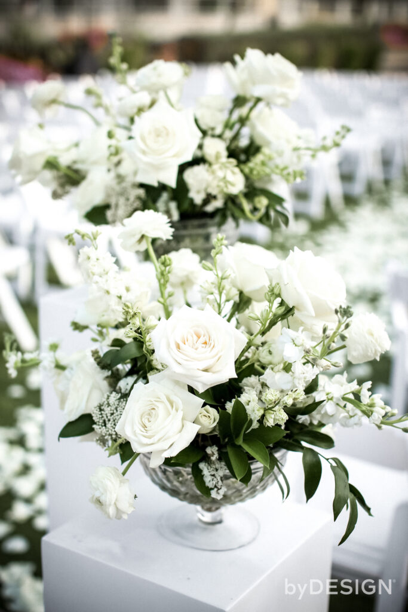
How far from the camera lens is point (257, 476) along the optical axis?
0.90m

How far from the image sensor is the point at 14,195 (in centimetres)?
436

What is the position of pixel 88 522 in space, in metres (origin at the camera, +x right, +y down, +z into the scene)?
(-0.18, 0.34, 1.11)

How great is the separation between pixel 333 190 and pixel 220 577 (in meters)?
5.77

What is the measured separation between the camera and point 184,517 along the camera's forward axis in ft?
3.59

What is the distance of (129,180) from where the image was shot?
1.24 meters

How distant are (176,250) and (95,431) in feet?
1.65

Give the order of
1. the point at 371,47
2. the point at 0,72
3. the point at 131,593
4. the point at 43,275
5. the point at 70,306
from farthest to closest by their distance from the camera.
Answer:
the point at 371,47 > the point at 0,72 > the point at 43,275 > the point at 70,306 > the point at 131,593

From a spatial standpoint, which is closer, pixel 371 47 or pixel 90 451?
pixel 90 451

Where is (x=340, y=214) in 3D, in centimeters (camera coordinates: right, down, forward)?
(116, -78, 597)

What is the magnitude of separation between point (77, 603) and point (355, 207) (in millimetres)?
5623

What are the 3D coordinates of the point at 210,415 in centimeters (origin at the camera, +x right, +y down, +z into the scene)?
(1, 13, 81)

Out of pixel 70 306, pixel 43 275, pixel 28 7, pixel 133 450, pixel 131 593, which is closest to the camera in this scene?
pixel 133 450

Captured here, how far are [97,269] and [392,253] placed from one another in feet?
14.5

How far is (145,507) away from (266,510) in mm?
197

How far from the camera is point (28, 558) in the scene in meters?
1.95

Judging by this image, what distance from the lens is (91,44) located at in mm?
14578

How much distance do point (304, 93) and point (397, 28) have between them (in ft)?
32.6

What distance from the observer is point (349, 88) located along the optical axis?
824 centimetres

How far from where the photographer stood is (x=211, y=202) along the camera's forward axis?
128cm

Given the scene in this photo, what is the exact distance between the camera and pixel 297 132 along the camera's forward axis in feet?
4.19

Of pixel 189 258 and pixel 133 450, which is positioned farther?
pixel 189 258

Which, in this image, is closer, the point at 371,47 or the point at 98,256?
the point at 98,256
